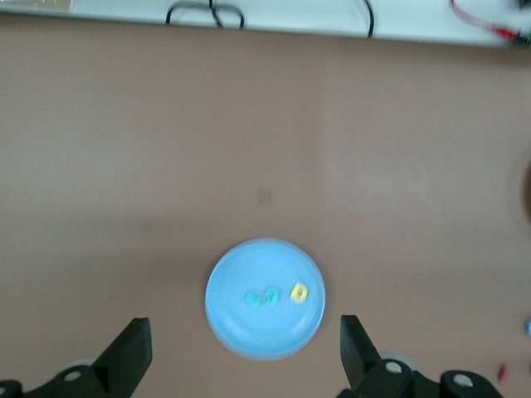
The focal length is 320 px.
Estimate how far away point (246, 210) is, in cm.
55.3
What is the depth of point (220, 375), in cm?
56.3
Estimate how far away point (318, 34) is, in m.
0.541
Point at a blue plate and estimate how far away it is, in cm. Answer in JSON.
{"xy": [264, 300], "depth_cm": 55.5}
